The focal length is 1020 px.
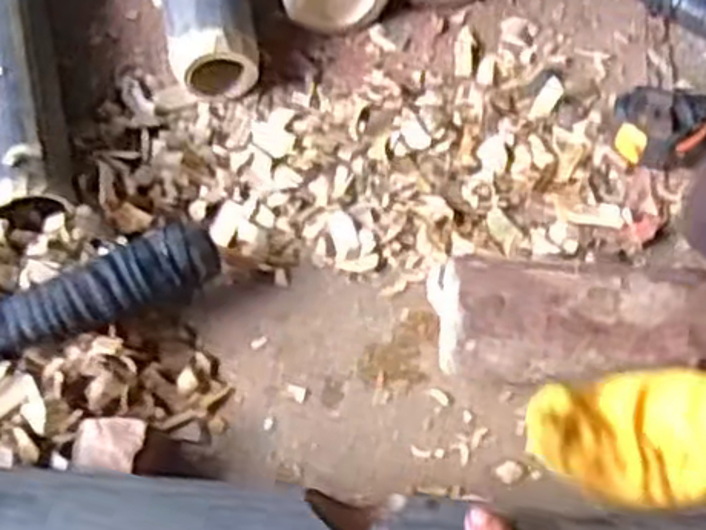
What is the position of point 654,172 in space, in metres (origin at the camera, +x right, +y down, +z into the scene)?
(0.209, -0.064, 0.681)

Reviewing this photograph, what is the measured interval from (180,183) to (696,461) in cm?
37.7

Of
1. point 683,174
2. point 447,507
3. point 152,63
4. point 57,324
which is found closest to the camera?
point 447,507

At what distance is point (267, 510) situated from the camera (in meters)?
0.522

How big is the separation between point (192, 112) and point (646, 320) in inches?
13.70

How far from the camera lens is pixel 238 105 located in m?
0.731

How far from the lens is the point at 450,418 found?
0.621 m

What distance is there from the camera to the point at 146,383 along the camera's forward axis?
0.626 m

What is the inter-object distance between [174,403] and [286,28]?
11.43 inches

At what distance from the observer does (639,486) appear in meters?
0.501

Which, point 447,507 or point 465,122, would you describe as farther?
point 465,122

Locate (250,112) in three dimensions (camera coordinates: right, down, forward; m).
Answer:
(-0.071, -0.108, 0.731)

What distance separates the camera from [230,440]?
62.9 cm

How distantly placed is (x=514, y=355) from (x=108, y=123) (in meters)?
0.331

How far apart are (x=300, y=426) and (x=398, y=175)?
17.9 cm

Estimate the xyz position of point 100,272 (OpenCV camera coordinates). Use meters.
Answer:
(-0.145, 0.003, 0.621)

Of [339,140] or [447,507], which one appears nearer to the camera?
[447,507]

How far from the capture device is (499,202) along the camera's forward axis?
0.673 meters

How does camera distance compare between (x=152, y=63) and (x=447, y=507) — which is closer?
(x=447, y=507)

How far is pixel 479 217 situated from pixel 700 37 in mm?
241

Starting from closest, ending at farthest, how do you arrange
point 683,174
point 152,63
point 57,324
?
point 57,324 < point 683,174 < point 152,63

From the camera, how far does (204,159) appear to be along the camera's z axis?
70.5 centimetres

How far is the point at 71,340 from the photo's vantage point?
24.73 inches
